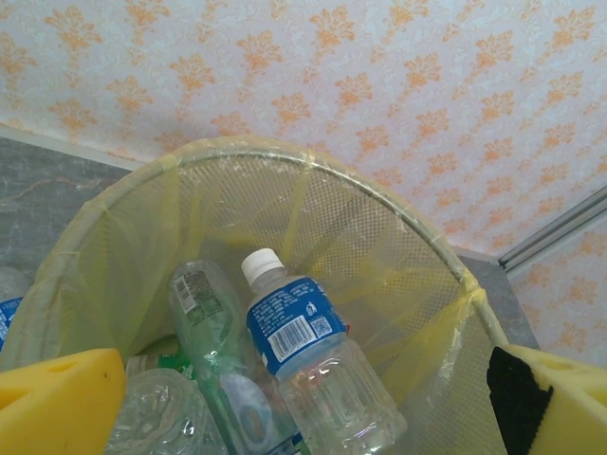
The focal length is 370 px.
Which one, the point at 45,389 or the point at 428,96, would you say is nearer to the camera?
the point at 45,389

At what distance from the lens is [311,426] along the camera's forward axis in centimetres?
23.0

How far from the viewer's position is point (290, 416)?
259 millimetres

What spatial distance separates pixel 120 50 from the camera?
0.464 meters

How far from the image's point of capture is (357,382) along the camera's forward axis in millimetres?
240

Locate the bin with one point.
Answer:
[378, 256]

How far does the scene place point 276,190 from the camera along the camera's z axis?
27.4 cm

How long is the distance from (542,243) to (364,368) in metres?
0.736

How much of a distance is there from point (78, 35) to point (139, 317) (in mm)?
383

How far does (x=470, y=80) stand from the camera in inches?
20.74

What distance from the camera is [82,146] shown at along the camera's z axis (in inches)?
21.88

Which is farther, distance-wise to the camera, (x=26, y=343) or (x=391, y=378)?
(x=391, y=378)

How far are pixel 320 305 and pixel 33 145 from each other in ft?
1.602

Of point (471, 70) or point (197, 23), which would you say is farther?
point (471, 70)

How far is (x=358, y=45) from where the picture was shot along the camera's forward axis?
1.570 feet

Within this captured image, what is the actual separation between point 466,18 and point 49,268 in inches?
20.43

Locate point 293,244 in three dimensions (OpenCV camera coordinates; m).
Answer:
(-0.005, 0.014, 0.323)

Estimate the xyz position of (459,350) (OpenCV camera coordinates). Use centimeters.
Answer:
(11.1, 8.4, 25.5)
